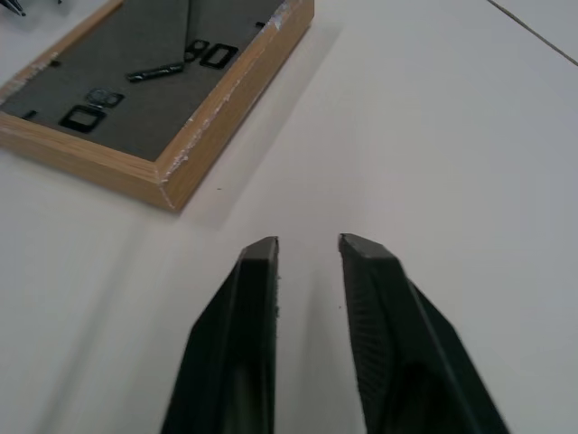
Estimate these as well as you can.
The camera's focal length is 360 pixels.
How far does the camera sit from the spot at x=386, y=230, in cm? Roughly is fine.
14 centimetres
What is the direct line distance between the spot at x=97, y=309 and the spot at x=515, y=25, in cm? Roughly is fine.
27 centimetres
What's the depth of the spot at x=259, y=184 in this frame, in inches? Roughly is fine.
6 inches
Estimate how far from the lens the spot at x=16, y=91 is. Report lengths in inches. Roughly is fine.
7 inches
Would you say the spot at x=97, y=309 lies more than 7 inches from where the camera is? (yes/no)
No
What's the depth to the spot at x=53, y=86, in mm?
175 millimetres
